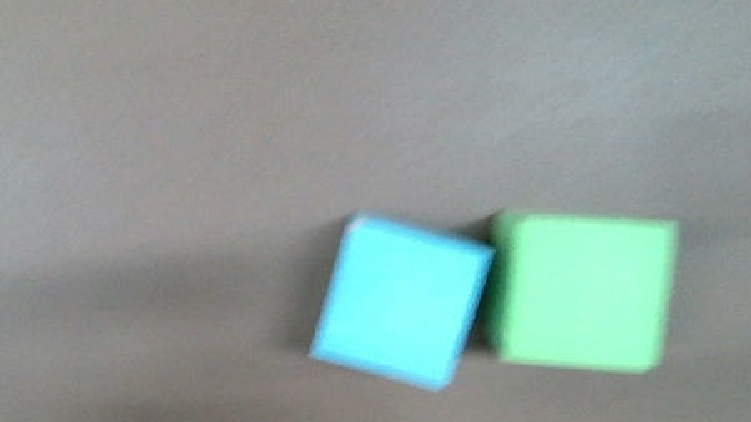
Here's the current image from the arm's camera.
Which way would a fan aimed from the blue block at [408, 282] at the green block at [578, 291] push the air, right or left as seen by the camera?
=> right
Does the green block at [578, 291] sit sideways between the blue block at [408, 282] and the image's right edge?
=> yes
